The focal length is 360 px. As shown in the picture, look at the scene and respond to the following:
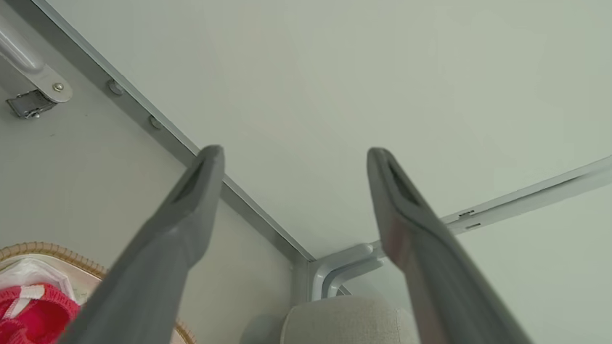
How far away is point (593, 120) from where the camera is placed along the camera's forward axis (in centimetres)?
66.7

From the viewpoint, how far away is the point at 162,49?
589 millimetres

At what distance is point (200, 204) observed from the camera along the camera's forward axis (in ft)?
0.275

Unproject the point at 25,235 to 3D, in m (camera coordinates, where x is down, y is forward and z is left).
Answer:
(0.090, 0.469, 0.391)

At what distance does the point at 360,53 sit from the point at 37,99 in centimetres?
51.9

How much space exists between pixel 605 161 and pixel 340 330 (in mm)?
638

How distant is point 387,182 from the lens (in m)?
0.091

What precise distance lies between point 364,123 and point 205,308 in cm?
47.6

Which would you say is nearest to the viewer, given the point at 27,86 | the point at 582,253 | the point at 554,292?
the point at 27,86

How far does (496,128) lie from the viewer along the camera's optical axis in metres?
0.691

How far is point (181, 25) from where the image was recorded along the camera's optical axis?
56.0 centimetres

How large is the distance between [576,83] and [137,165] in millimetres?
819

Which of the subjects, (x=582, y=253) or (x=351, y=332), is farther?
(x=582, y=253)

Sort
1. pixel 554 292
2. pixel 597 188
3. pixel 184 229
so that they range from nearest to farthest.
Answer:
pixel 184 229, pixel 597 188, pixel 554 292

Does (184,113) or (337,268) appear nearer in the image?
(184,113)

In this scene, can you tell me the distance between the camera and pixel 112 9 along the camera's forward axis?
0.539 metres

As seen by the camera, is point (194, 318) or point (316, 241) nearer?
point (194, 318)

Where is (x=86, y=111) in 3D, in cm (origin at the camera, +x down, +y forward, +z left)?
(-11.3, 62.4, 41.1)

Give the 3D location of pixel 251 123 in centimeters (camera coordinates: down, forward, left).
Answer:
(-9.7, 69.4, 10.8)

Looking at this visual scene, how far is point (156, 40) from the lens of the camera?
576 millimetres

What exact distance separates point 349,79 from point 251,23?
19.8cm

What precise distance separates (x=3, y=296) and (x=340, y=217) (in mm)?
671

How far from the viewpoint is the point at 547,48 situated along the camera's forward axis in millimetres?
566
